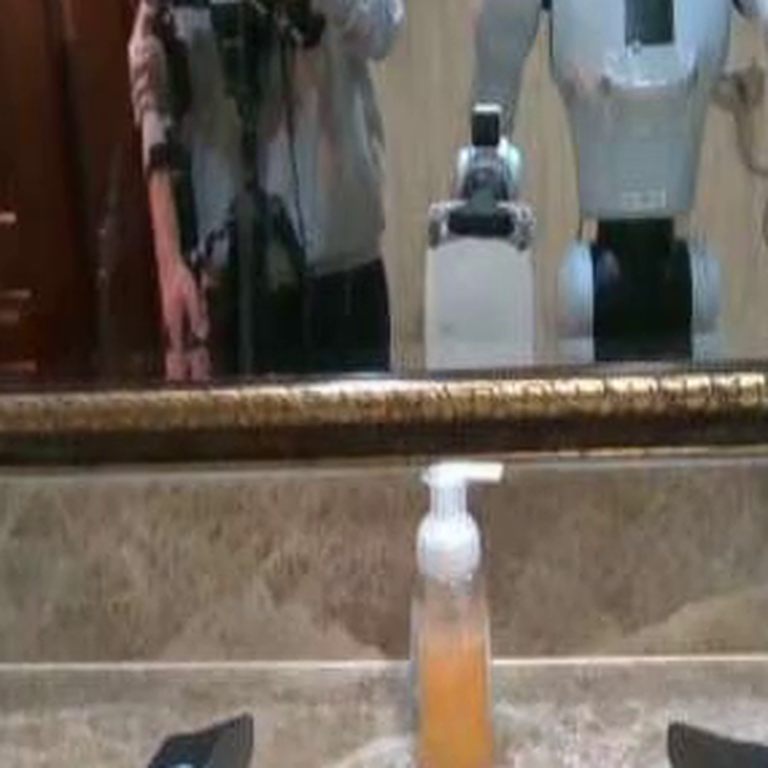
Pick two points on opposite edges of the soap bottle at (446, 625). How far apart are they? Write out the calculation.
Actual size ≈ 4.4 cm
Opposite edges: (410, 624), (488, 627)
Size in the image = √((488 − 410)² + (627 − 624)²) = 78 px
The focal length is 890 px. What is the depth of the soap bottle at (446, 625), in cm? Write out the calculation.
Depth = focal length × actual size ÷ size in the image = 890 × 4.4 ÷ 78 = 50.2 cm
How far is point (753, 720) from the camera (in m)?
0.54
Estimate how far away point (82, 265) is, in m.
1.77
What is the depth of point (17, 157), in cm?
171.4
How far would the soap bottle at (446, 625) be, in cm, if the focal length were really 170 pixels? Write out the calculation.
Depth = focal length × actual size ÷ size in the image = 170 × 4.4 ÷ 78 = 9.6 cm
